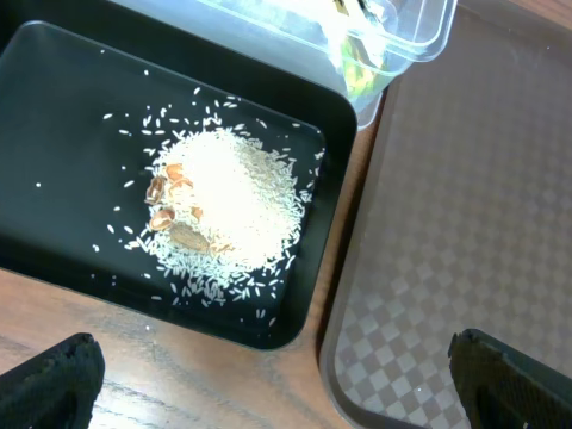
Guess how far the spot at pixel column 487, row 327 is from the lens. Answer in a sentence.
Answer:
The image puts the spot at pixel column 487, row 327 at a depth of 30.8 centimeters.
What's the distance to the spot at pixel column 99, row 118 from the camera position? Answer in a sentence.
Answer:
By my estimate, the spot at pixel column 99, row 118 is 27.6 centimeters from the camera.
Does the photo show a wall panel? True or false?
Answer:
false
